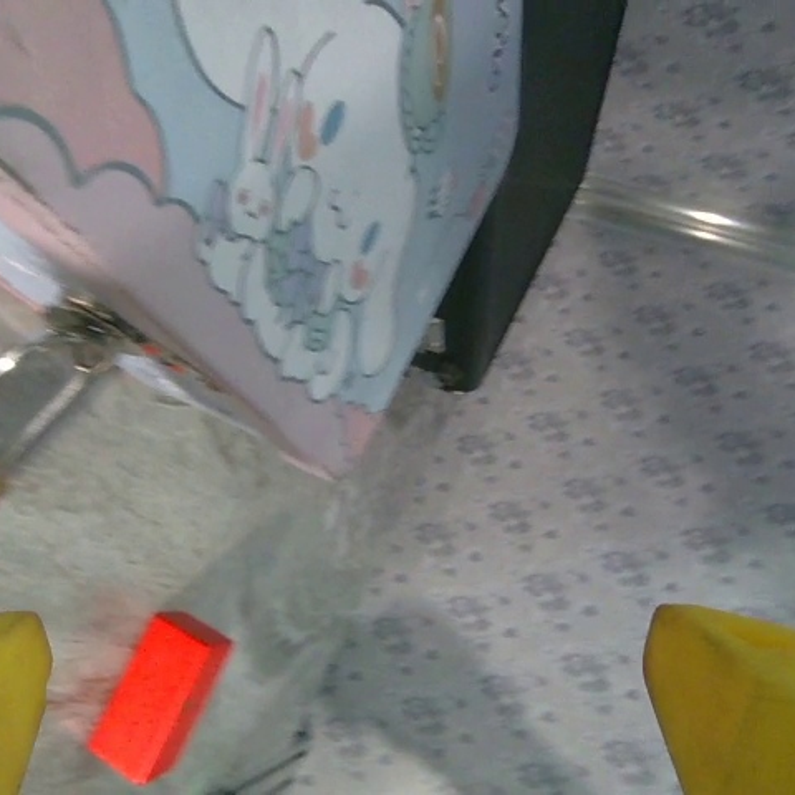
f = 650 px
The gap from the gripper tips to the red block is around 20.4 cm.
